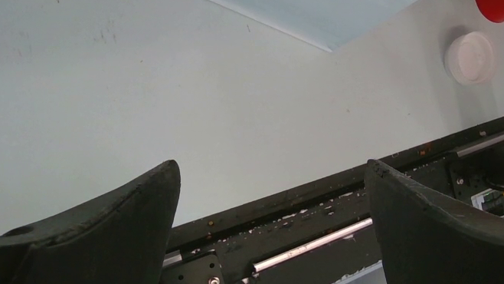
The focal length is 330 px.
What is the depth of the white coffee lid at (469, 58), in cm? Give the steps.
True size ≈ 8.7 cm
Opposite edges: (465, 35), (474, 83)
Size in pixels = √((474 - 465)² + (83 - 35)²) = 49 px
Distance = focal length · true size / size in pixels = 330 · 8.7 / 49 = 58.6 cm
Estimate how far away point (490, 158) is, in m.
0.575
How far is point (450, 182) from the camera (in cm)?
56.9
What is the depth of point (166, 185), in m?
0.130
